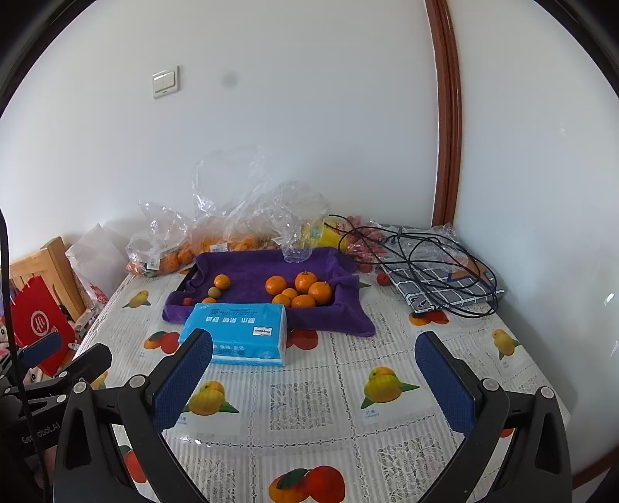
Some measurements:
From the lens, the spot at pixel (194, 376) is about 3.3 inches away.
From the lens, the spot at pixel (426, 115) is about 21.6 inches away.
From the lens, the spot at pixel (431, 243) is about 21.7 inches away.
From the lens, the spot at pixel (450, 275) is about 18.9 inches away.
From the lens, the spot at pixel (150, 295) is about 18.5 inches away.
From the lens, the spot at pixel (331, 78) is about 19.2 inches away.
